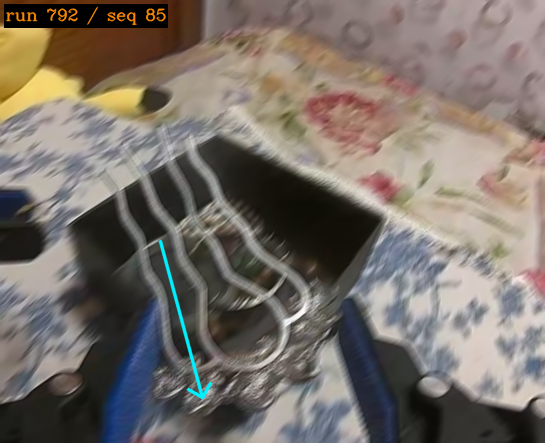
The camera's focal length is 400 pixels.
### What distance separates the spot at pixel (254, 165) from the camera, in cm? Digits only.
26.5

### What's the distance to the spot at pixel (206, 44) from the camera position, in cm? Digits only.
121.5

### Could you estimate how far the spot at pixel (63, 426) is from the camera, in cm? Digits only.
6.1

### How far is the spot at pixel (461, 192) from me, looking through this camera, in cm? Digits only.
85.0

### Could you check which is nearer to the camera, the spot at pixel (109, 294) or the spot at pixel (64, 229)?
spot at pixel (109, 294)

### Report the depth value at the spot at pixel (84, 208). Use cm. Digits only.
28.3

